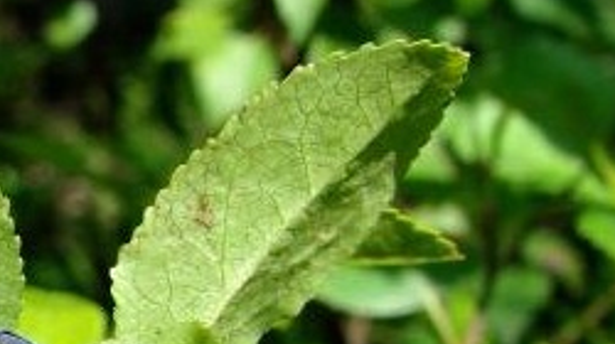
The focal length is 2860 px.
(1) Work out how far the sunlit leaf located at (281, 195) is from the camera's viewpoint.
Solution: Roughly 10.1 centimeters from the viewpoint.
